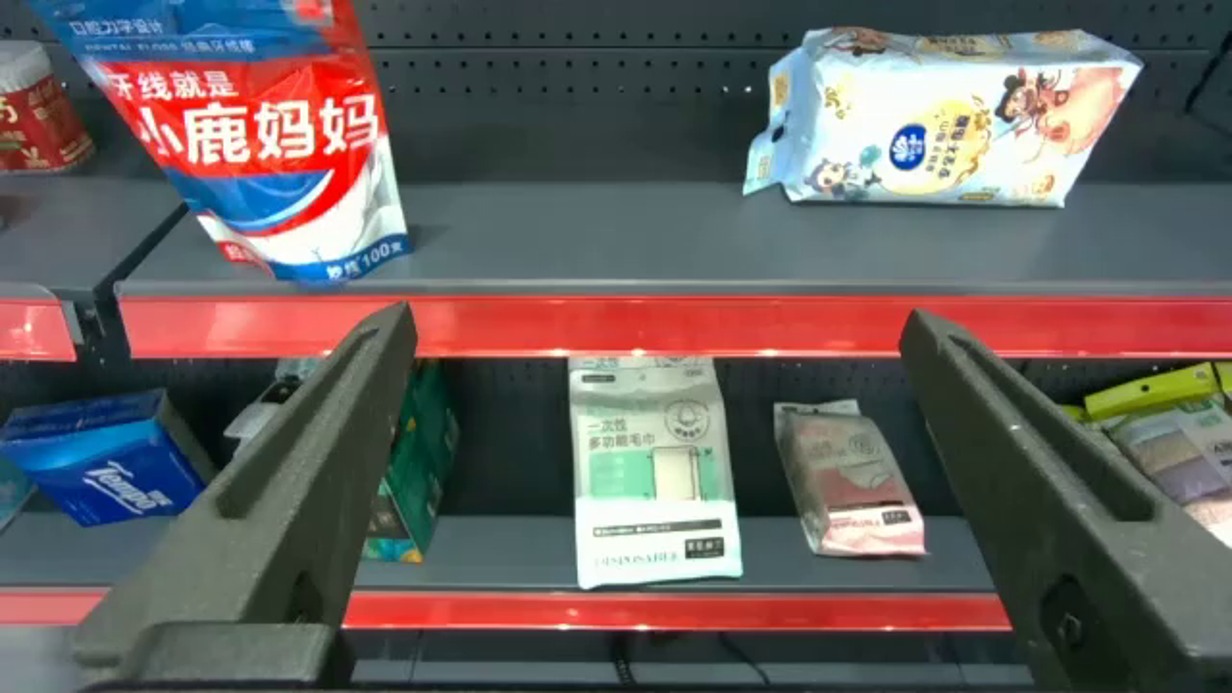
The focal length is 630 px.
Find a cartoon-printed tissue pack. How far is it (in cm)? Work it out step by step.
Position in the image: (921, 118)
Endpoints: (771, 115), (1112, 119)
Apparent size = √((1112 − 771)² + (119 − 115)²) = 341 px
Actual size ≈ 21.7 cm
Distance = focal length × actual size / apparent size = 630 × 21.7 / 341 = 40.1 cm
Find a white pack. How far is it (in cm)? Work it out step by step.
Position in the image: (651, 459)
Endpoints: (577, 473), (728, 466)
Apparent size = √((728 − 577)² + (473 − 466)²) = 151 px
Actual size ≈ 16.7 cm
Distance = focal length × actual size / apparent size = 630 × 16.7 / 151 = 69.7 cm
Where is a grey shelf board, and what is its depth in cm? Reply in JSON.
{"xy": [87, 214], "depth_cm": 47.0}
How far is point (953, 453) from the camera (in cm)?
11.9
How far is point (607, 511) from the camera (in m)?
0.676
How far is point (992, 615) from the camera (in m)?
0.676
